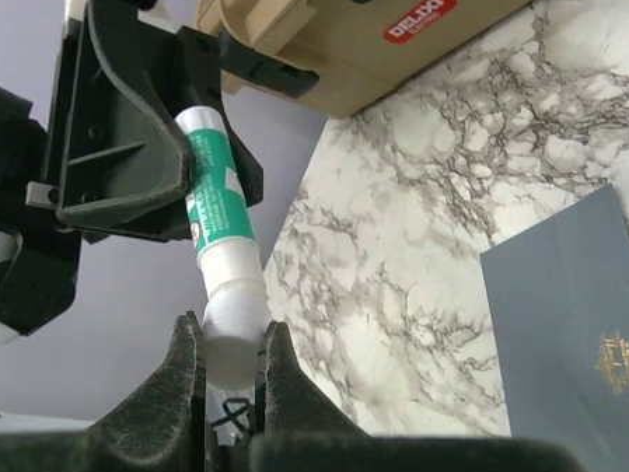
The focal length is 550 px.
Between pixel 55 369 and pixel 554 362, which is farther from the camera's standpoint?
pixel 55 369

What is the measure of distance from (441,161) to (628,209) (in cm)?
19.0

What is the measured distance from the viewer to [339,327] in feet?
1.924

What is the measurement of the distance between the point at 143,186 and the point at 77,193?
0.045 meters

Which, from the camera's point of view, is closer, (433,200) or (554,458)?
(554,458)

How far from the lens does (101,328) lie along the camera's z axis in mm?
787

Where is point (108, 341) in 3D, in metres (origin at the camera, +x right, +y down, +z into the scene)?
(-0.310, 0.158, 0.798)

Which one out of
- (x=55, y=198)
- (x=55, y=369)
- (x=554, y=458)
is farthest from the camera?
(x=55, y=369)

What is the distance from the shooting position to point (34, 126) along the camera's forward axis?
296 mm

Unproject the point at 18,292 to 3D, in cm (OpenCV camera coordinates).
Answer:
(-18.6, 3.5, 32.8)

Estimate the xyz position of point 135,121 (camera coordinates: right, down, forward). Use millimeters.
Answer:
(-70, -45, 210)

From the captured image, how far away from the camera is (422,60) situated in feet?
1.828

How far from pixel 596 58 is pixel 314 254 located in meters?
0.364

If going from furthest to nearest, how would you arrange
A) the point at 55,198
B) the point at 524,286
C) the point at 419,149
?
the point at 419,149 → the point at 524,286 → the point at 55,198

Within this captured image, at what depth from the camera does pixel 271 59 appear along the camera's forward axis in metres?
0.532

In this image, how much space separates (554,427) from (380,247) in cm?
25.5

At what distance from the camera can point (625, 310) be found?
0.335m

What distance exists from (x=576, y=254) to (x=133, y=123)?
296 millimetres

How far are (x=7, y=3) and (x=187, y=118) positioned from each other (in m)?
0.565

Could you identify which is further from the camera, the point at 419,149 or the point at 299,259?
the point at 299,259

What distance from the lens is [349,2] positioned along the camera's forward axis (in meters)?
0.474

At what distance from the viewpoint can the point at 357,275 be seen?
0.585 m

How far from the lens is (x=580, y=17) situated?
43.1 cm
